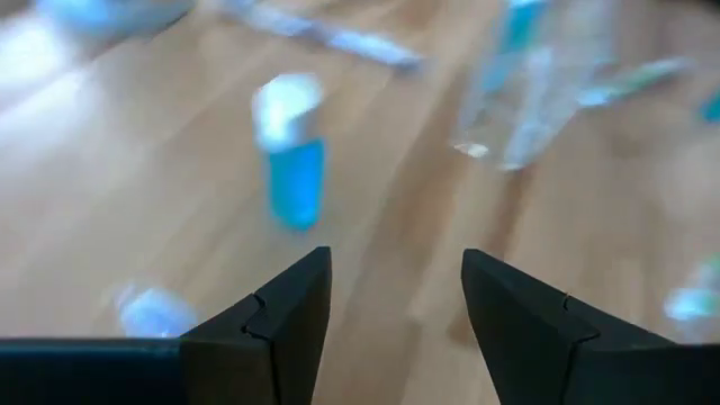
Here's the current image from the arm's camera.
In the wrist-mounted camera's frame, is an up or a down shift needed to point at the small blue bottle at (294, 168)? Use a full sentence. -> In the wrist camera image, pointing straight at the small blue bottle at (294, 168) requires the gripper to move up.
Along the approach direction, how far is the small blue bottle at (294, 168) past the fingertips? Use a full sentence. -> The gripper's remaining advance to be level with the small blue bottle at (294, 168) is 7.2cm.
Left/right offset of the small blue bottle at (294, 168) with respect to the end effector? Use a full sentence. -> To be in line with the small blue bottle at (294, 168), the fingertips should slide 4.3cm to the left.
